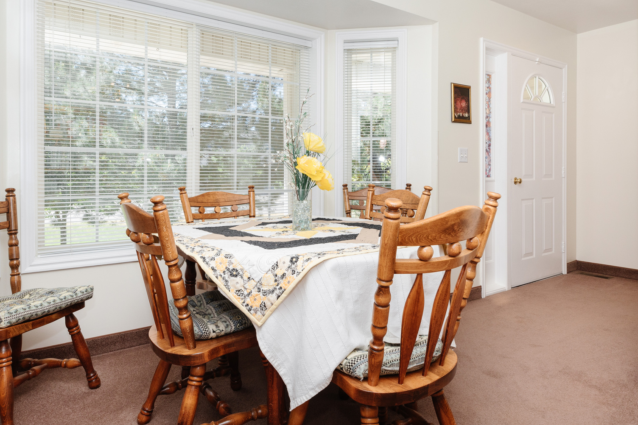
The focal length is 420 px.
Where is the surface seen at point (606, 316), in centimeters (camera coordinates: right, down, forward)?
(214, 79, 336)

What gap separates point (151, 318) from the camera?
2.72 m

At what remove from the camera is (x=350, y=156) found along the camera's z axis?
3679mm

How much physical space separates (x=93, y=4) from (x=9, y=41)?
56cm

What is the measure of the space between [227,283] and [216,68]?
7.14 feet

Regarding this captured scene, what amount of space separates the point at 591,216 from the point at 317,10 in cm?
379

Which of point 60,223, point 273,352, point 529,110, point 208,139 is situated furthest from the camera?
point 529,110

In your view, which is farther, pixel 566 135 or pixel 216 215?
pixel 566 135

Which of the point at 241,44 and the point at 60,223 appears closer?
the point at 60,223

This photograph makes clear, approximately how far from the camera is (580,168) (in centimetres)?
505

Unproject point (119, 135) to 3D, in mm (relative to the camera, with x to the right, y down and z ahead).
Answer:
(-1277, -493, 2627)

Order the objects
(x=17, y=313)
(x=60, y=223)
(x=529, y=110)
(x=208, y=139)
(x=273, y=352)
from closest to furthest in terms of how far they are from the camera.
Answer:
(x=273, y=352), (x=17, y=313), (x=60, y=223), (x=208, y=139), (x=529, y=110)

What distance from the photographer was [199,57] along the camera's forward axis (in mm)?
2965

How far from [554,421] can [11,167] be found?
2.95 meters

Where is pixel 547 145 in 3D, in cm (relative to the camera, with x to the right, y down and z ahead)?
(233, -68, 464)

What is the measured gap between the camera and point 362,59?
12.2ft

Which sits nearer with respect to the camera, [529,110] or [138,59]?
[138,59]

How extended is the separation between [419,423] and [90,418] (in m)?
1.37

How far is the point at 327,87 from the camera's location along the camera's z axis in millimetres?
3629

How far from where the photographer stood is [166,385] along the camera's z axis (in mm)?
1955

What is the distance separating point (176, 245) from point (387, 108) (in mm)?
2589

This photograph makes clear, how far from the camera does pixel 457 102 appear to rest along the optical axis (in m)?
3.69

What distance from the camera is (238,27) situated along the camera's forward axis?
3152 mm
